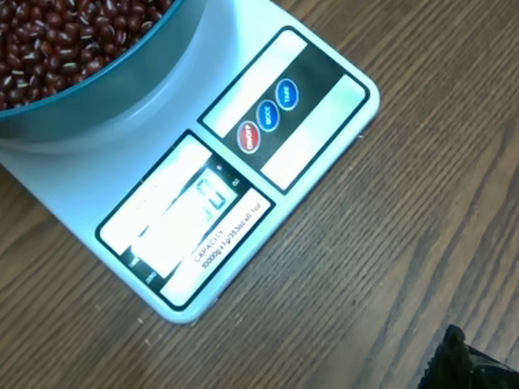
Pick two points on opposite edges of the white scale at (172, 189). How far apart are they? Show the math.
True size ≈ 15.1 cm
Edges: (80, 238), (289, 15)
Size in pixels = √((289 - 80)² + (238 - 15)²) = 306 px
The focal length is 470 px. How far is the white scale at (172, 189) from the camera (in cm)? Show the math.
Depth = focal length × true size / size in pixels = 470 × 15.1 / 306 = 23.2 cm
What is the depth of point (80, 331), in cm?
22.8
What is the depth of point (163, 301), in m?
0.21
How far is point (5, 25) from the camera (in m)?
0.21
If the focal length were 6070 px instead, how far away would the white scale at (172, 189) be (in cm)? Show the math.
Depth = focal length × true size / size in pixels = 6070 × 15.1 / 306 = 299.5 cm
